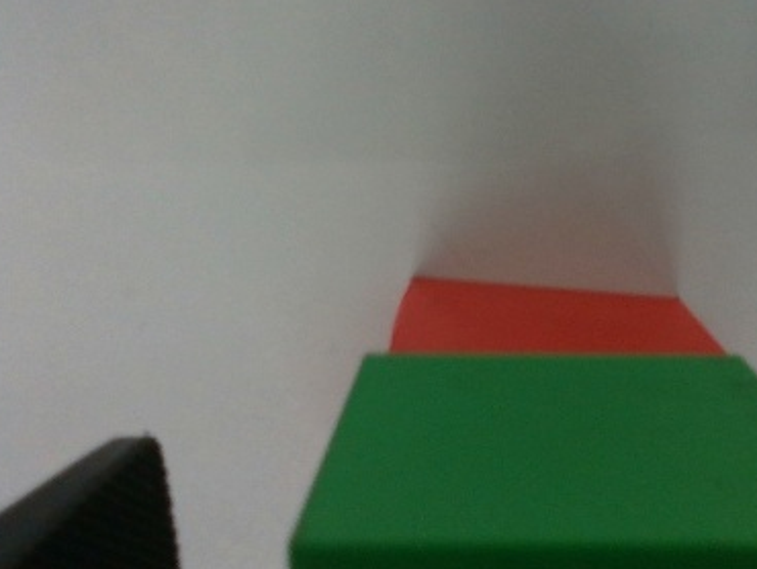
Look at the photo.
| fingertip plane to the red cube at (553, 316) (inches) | 1.8 |
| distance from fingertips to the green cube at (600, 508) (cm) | 4.1 |
